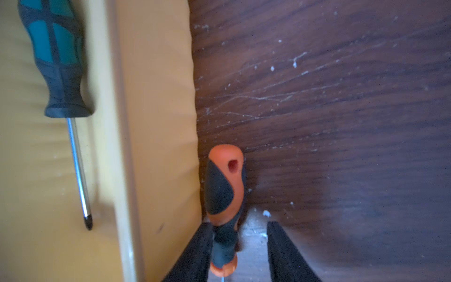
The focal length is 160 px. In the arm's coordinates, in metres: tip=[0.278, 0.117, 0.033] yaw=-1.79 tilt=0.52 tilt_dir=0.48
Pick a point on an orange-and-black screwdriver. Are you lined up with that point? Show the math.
Orange-and-black screwdriver: at (226, 172)
Spot straight below the gripper: (234, 232)
Gap right in the image ≈ -0.001 m
Gap up in the image ≈ 0.036 m
Image right, in the arm's axes = (cos(yaw), sin(yaw)) = (cos(-1.79), sin(-1.79)) = (-0.217, -0.976)
Image up, in the arm's axes = (-sin(yaw), cos(yaw)) = (0.976, -0.217)
Move = gap right × image right + gap up × image up = -0.001 × (-0.217, -0.976) + 0.036 × (0.976, -0.217) = (0.035, -0.007) m
Goal = tip + move = (0.278, 0.117) + (0.035, -0.007) = (0.313, 0.110) m
Length of the move = √(0.035² + (-0.007)²) = 0.036 m
Lined up (within 0.02 m)? 0.036 ≥ 0.02, so no
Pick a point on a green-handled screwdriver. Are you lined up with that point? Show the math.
Green-handled screwdriver: at (52, 25)
Spot straight below the gripper: (234, 232)
Gap right in the image ≈ -0.141 m
Gap up in the image ≈ 0.130 m
Image right, in the arm's axes = (cos(yaw), sin(yaw)) = (cos(-1.79), sin(-1.79)) = (-0.217, -0.976)
Image up, in the arm's axes = (-sin(yaw), cos(yaw)) = (0.976, -0.217)
Move = gap right × image right + gap up × image up = -0.141 × (-0.217, -0.976) + 0.130 × (0.976, -0.217) = (0.157, 0.109) m
Goal = tip + move = (0.278, 0.117) + (0.157, 0.109) = (0.435, 0.226) m
Length of the move = √(0.157² + 0.109²) = 0.191 m
Lined up (within 0.02 m)? 0.191 ≥ 0.02, so no
